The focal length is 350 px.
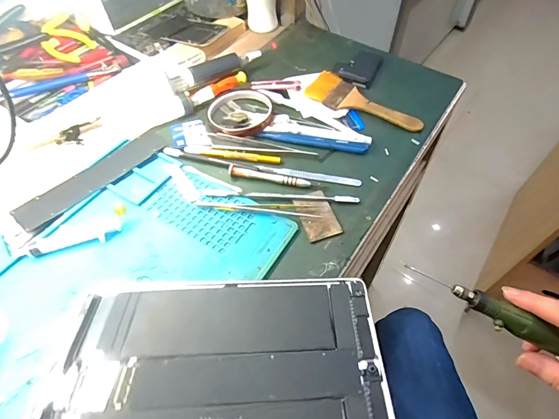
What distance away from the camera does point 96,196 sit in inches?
15.41

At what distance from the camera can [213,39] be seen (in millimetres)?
541

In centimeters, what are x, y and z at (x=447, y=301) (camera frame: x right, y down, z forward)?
(52.1, 28.5, 103.4)

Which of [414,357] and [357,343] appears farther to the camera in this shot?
[414,357]

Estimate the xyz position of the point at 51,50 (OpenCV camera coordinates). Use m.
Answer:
(-0.310, -0.220, 0.515)

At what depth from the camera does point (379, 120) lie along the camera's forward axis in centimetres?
45.4

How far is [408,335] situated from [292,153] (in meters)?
0.326

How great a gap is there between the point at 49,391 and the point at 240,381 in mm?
133

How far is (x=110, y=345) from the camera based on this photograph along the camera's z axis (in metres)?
0.289

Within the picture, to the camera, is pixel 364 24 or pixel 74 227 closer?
pixel 74 227

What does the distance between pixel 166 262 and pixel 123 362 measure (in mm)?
96

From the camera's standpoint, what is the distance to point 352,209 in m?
0.377

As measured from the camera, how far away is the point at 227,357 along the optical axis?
0.279 meters

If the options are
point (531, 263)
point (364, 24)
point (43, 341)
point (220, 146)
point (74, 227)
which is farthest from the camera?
point (364, 24)

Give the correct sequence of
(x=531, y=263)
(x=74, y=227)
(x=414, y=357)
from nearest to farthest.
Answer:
(x=74, y=227), (x=414, y=357), (x=531, y=263)

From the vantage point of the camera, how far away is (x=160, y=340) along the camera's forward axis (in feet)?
0.955

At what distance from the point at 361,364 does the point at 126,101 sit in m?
0.435

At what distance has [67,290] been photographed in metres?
0.334

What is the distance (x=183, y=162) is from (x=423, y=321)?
17.10 inches

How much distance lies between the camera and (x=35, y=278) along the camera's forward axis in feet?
1.107

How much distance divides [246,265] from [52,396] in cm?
17.0

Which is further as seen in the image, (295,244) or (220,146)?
(220,146)

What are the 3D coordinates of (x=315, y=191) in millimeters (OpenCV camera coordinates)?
(42, -20, 390)
